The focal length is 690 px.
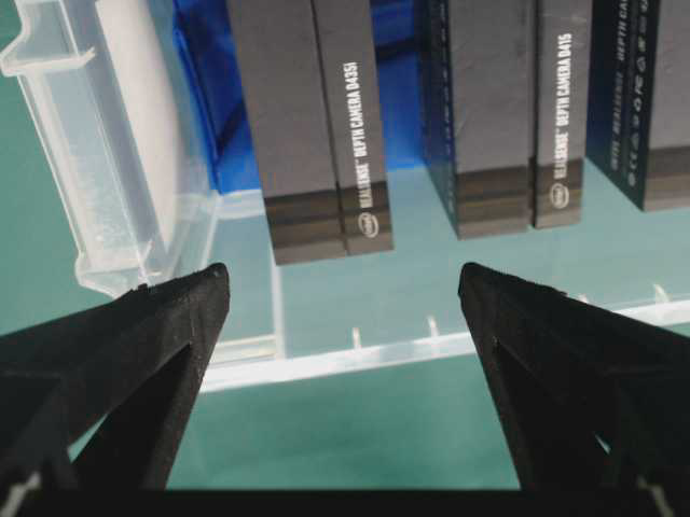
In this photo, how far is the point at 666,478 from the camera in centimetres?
8.6

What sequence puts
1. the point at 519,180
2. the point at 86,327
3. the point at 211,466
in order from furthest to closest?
the point at 211,466 > the point at 519,180 > the point at 86,327

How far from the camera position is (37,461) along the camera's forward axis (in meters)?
0.089

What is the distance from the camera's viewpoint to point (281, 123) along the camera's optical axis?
0.267m

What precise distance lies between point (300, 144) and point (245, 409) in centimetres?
26.2

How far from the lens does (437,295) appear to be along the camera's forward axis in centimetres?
28.4

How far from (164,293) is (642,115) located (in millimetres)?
229

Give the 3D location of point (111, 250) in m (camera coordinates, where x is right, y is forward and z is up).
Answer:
(-0.076, 0.235, 0.001)

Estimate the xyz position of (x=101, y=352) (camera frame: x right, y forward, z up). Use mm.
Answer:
(-34, 102, -15)

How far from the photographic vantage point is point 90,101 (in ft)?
0.698

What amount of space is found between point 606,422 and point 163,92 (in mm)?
236

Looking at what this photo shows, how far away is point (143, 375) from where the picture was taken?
11.5 cm

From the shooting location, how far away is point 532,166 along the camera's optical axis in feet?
0.947

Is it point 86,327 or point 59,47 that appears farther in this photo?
point 59,47

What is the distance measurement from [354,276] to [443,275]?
39 mm

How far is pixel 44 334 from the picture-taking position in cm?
10.9

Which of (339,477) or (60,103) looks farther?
(339,477)

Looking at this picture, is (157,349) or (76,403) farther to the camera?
(157,349)

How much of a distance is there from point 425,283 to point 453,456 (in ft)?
0.874

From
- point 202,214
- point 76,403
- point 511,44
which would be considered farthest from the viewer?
point 202,214

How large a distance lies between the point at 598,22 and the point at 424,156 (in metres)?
0.107

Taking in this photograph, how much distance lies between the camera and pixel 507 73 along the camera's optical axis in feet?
0.868

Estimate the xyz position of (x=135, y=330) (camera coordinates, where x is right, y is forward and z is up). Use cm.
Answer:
(-3.2, 11.2, -1.3)
